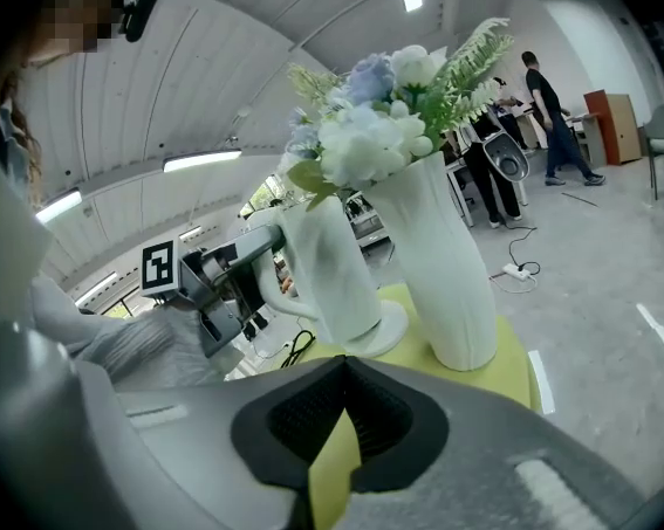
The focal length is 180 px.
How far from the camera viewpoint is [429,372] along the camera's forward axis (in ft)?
0.623

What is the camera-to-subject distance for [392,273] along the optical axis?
192.7 cm

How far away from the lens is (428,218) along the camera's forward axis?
0.120 meters

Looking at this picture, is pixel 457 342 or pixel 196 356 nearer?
pixel 457 342

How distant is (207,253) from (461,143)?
196.2cm

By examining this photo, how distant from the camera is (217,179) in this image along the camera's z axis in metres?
3.079

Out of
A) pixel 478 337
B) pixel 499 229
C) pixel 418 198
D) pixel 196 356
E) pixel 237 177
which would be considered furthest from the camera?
pixel 237 177

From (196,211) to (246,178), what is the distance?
4.670 feet

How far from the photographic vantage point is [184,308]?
0.173 metres

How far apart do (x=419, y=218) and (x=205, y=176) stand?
3.868 metres

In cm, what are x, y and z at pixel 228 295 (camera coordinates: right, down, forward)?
(-13.5, 3.9, 21.3)

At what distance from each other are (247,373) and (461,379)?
2.264 m

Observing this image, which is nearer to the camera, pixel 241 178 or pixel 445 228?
pixel 445 228

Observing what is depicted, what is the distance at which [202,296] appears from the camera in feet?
0.577

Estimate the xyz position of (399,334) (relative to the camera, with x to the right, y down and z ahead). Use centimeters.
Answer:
(11.0, 11.3, 26.3)

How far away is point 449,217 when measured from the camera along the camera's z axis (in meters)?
0.119

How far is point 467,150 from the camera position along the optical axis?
1146 mm

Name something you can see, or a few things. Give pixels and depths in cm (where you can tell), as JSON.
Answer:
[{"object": "kettle", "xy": [322, 270]}, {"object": "base disc", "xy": [383, 327], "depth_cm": 27.3}]
